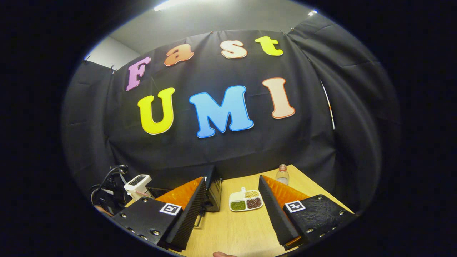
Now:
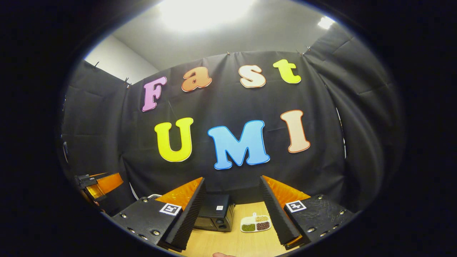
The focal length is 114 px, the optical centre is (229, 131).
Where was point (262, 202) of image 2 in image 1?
[251, 175]
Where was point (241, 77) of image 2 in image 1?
[222, 49]
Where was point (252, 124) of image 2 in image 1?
[233, 89]
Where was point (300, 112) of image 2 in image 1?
[283, 80]
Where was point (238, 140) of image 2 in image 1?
[220, 105]
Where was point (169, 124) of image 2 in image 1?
[151, 97]
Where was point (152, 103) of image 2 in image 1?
[136, 81]
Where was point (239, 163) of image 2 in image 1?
[222, 130]
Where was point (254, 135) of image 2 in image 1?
[235, 100]
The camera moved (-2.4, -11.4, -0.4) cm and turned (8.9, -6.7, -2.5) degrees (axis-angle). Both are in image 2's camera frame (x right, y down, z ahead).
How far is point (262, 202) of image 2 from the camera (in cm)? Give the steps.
In image 1: (251, 175)
Lens distortion: too large to triangulate
Estimated depth ≈ 59.7 cm
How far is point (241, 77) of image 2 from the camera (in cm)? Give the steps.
In image 1: (222, 49)
Lens distortion: too large to triangulate
Estimated depth ≈ 63.8 cm
